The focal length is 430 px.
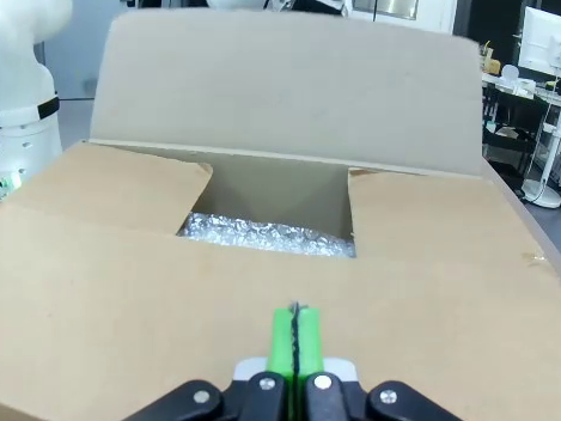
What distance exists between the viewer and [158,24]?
1.082ft

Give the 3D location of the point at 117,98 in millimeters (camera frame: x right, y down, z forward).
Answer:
(-140, -97, 341)

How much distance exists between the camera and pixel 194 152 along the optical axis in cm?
34.0

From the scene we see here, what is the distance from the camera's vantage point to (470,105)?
1.088ft

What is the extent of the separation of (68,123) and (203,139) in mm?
3205

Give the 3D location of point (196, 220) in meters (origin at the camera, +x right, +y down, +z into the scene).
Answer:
(-0.054, 0.007, 0.270)

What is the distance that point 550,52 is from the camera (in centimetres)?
226.1

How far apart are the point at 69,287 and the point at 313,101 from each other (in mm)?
237

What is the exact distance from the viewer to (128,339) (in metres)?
0.159

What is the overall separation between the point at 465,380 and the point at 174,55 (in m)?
0.316

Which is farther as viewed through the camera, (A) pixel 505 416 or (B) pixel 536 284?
(B) pixel 536 284

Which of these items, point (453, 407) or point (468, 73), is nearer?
point (453, 407)

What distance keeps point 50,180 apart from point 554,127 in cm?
299.6

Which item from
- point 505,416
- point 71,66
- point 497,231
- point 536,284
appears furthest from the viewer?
point 71,66

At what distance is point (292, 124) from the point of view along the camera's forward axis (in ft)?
1.117

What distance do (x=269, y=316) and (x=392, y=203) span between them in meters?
0.150

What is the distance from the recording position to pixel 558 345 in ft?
0.544

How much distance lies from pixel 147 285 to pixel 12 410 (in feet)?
0.281

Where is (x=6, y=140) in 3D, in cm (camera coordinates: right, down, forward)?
(-44.7, -11.6, 59.1)

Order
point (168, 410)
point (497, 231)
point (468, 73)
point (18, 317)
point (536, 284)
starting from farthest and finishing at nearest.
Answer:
point (468, 73) > point (497, 231) > point (536, 284) > point (18, 317) > point (168, 410)

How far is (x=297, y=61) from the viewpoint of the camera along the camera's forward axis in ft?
1.097

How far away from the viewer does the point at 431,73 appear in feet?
1.085
